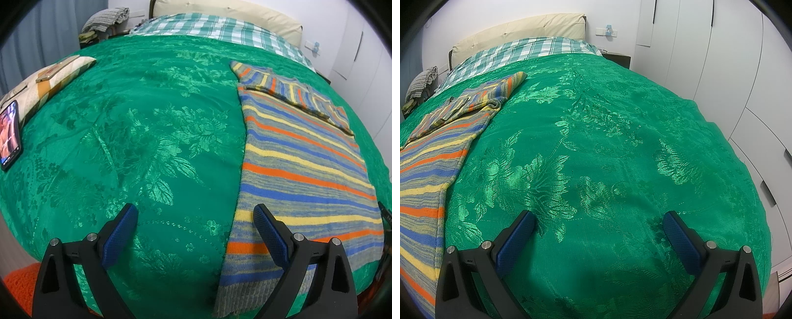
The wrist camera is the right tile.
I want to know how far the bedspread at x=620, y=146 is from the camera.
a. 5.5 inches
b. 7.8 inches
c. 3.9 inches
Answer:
a
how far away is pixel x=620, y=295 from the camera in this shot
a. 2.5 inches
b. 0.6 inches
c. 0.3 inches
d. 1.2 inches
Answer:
a
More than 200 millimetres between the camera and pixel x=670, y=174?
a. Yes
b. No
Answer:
b
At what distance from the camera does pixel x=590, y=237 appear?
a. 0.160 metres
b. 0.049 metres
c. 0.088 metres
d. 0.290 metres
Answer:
c
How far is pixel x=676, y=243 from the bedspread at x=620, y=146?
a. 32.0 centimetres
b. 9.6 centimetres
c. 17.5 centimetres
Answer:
b
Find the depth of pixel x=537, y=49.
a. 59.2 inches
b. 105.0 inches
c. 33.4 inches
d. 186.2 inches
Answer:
c
